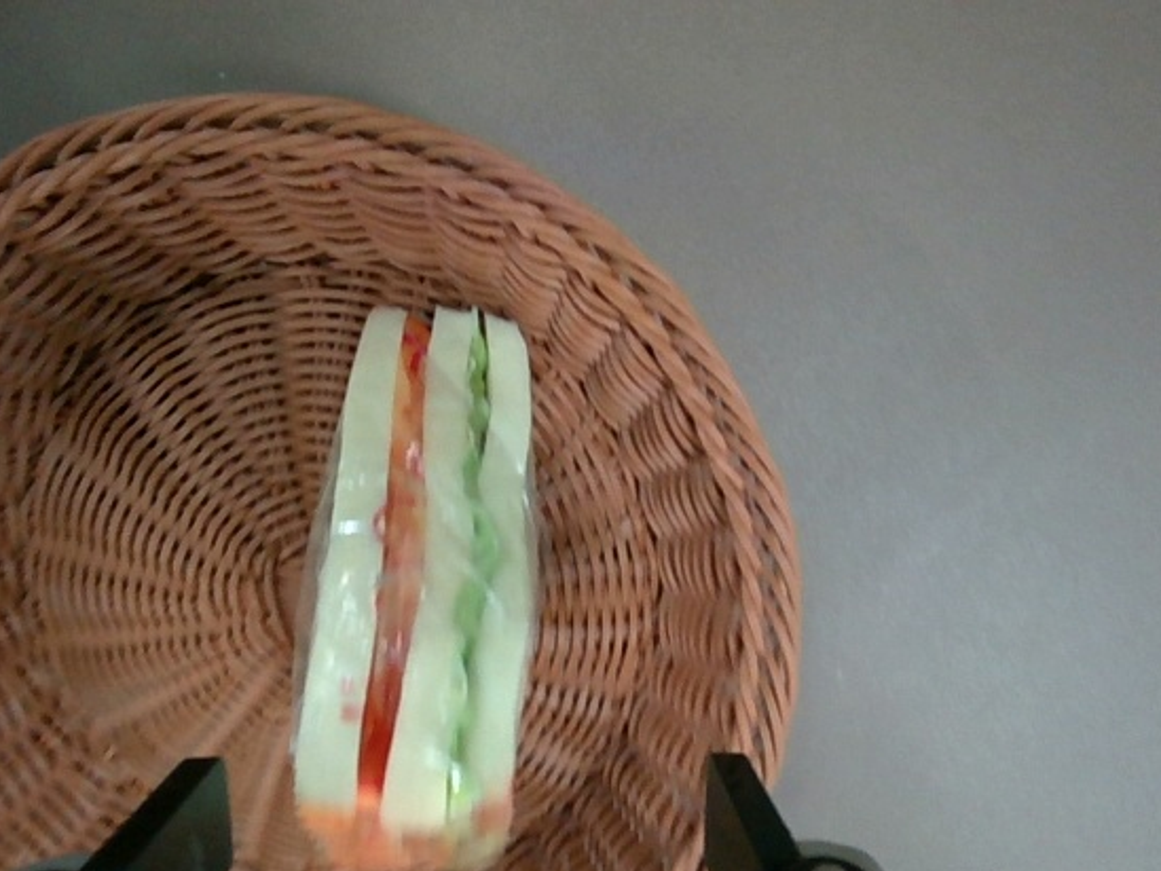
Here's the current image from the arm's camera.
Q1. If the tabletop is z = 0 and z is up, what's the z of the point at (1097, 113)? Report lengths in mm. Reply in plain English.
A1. Measured up from the tabletop, the point at (1097, 113) is at 0 millimetres.

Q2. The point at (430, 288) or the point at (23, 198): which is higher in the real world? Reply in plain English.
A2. Of the point at (430, 288) and the point at (23, 198), the point at (23, 198) is higher.

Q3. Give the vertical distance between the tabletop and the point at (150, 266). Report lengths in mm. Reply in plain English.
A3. Relative to the tabletop, the height of the point at (150, 266) is 29 millimetres.

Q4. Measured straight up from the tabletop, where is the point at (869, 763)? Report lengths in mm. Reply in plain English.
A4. Measured up from the tabletop, the point at (869, 763) is at 0 millimetres.

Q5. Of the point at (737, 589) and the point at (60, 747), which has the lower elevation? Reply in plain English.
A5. Of the point at (737, 589) and the point at (60, 747), the point at (60, 747) is lower.

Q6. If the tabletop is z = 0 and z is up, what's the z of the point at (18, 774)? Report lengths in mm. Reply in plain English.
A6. The point at (18, 774) is 26 millimetres above the tabletop.

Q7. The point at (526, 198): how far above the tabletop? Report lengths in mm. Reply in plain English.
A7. Measured up from the tabletop, the point at (526, 198) is at 53 millimetres.

